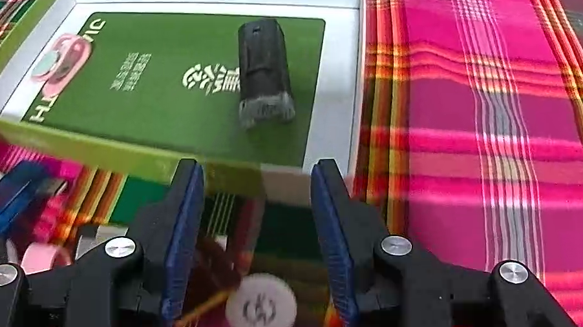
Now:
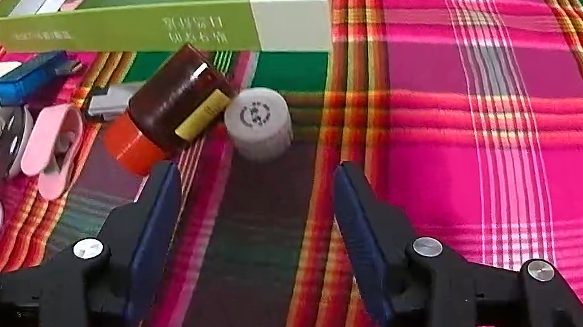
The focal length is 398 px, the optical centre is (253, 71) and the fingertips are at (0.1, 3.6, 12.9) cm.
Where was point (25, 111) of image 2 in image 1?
[8, 243]
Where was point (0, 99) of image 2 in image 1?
out of view
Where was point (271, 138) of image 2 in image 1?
out of view
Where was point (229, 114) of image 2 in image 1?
[231, 307]
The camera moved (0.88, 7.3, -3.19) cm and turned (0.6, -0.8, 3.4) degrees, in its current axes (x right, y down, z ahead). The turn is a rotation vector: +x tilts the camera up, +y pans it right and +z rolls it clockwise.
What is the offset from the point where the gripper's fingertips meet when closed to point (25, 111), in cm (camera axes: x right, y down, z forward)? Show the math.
In image 1: (8, 243)
Lens distortion: too large to triangulate
Estimated depth ~ 18.2 cm
Right of the camera ~ -11.9 cm
Down from the camera ~ 2.0 cm
Offset = (right, down, depth) - fingertips = (-11.9, 2.0, 18.2) - (0.1, 3.6, 12.9) = (-12.0, -1.6, 5.3) cm
Between the fingers? no
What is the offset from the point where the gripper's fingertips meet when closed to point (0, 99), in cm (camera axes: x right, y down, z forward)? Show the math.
In image 1: out of view, so can't triangulate
Estimated depth ~ 18.8 cm
Right of the camera ~ -14.0 cm
Down from the camera ~ 1.5 cm
Offset = (right, down, depth) - fingertips = (-14.0, 1.5, 18.8) - (0.1, 3.6, 12.9) = (-14.1, -2.1, 5.9) cm
Between the fingers? no
